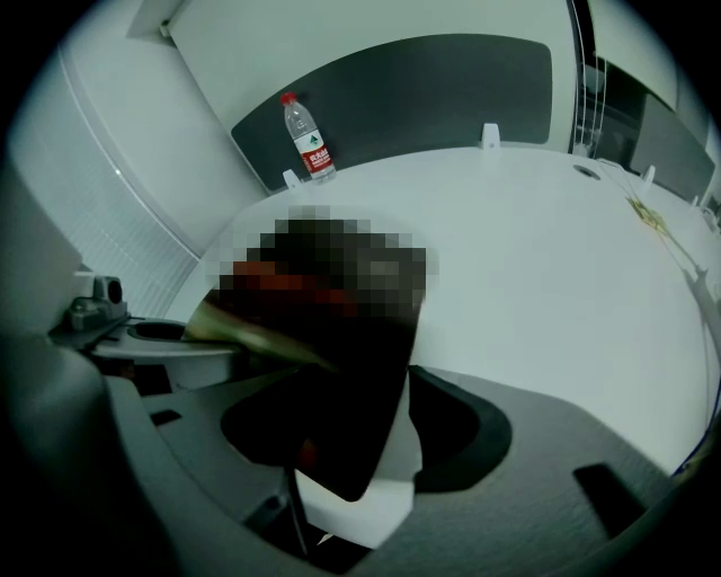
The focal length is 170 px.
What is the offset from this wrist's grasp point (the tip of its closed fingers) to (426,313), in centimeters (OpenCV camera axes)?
(6.0, -2.9, 2.8)

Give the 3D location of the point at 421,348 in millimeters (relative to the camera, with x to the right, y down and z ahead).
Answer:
(45, 49, 120)

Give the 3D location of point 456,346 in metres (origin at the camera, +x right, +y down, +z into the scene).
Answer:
(0.071, 0.046, 0.113)

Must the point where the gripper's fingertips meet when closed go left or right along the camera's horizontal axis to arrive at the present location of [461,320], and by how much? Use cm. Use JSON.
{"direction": "right", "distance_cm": 8.6}

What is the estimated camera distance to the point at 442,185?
229 millimetres

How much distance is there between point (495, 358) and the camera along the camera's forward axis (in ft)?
0.323

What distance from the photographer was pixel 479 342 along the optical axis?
0.357 feet

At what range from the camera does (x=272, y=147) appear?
360 mm

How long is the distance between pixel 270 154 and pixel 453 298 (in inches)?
22.26

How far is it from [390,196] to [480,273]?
18.5 centimetres

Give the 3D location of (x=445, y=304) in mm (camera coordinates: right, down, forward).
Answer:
(70, 17, 134)

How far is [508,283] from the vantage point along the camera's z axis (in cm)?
12.2

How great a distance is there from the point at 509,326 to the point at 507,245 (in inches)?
3.47

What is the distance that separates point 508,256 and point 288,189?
1.876 feet

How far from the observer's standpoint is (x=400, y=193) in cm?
24.8

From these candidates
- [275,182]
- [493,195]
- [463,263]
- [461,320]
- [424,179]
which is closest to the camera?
[461,320]

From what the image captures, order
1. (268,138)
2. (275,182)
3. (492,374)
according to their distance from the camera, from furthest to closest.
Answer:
1. (275,182)
2. (268,138)
3. (492,374)

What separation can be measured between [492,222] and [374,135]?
0.341 metres

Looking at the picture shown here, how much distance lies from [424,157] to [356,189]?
176 millimetres

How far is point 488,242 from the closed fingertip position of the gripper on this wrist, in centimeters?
17.4

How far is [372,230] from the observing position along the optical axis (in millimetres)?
217

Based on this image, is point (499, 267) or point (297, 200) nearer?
point (499, 267)

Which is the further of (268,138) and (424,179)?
(268,138)

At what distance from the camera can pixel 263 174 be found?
1.426ft

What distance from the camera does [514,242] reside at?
139 millimetres

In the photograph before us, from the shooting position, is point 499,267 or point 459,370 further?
point 499,267
